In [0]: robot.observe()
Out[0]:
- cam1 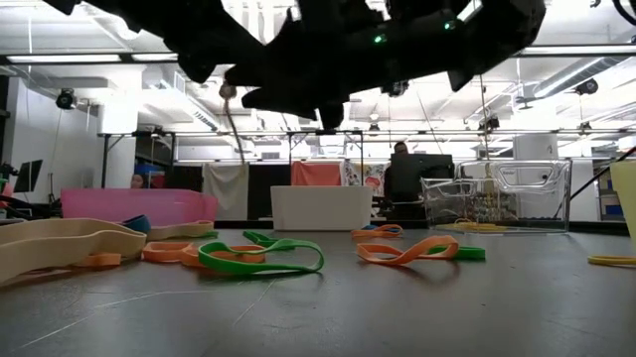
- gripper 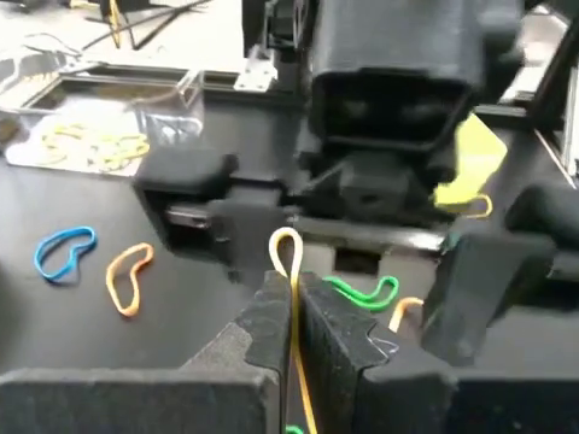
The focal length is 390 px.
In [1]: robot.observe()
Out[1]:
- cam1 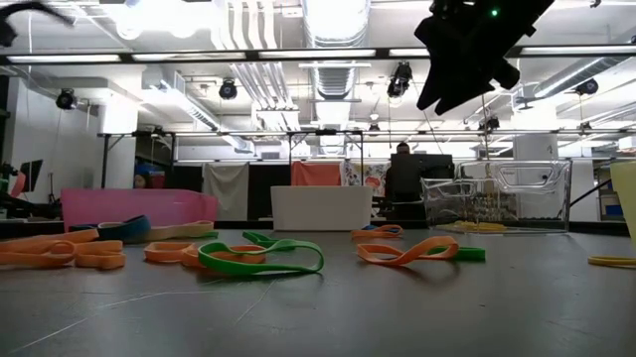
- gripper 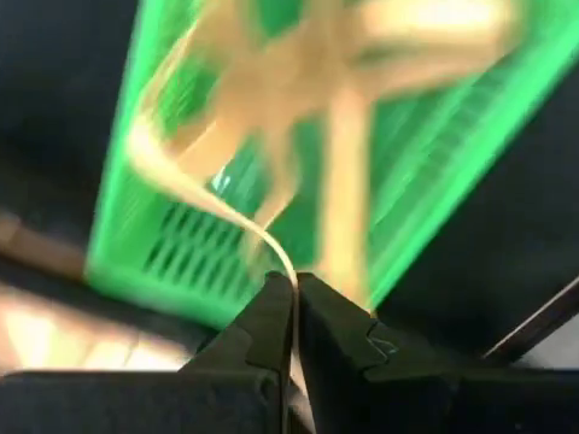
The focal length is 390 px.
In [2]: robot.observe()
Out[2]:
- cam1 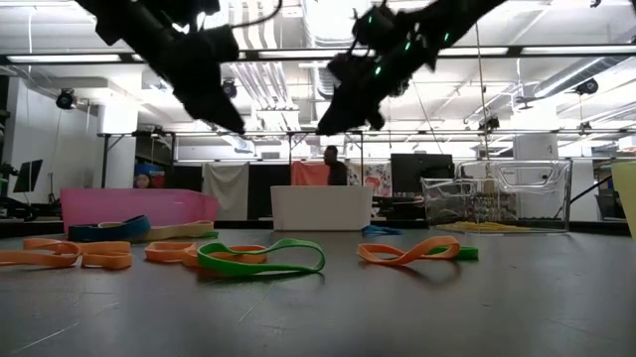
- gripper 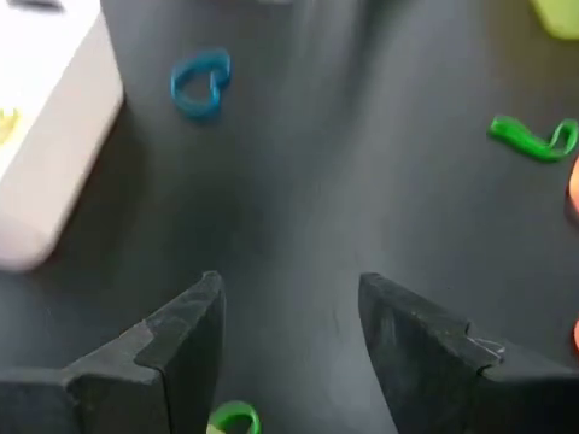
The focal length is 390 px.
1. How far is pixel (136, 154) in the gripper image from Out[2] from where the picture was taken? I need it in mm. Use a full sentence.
Measured from the camera, pixel (136, 154) in the gripper image from Out[2] is 298 mm away.
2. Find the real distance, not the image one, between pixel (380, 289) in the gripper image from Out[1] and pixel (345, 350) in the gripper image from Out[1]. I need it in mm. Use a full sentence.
The real-world distance between pixel (380, 289) in the gripper image from Out[1] and pixel (345, 350) in the gripper image from Out[1] is approximately 97 mm.
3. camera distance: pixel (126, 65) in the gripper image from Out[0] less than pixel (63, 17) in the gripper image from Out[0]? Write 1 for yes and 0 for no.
1
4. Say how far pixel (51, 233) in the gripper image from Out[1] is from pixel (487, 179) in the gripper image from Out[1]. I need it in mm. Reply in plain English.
Straight-line distance, pixel (51, 233) in the gripper image from Out[1] to pixel (487, 179) in the gripper image from Out[1]: 217 mm.
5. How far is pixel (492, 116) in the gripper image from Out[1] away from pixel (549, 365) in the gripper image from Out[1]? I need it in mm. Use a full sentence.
Between pixel (492, 116) in the gripper image from Out[1] and pixel (549, 365) in the gripper image from Out[1], the distance is 205 mm.
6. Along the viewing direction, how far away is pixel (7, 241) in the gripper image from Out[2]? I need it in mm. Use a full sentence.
From where the picture was taken, pixel (7, 241) in the gripper image from Out[2] is about 215 mm away.
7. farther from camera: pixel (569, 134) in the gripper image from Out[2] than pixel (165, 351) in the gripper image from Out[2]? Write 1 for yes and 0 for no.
1
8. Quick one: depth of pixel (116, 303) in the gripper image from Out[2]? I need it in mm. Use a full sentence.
The depth of pixel (116, 303) in the gripper image from Out[2] is 245 mm.
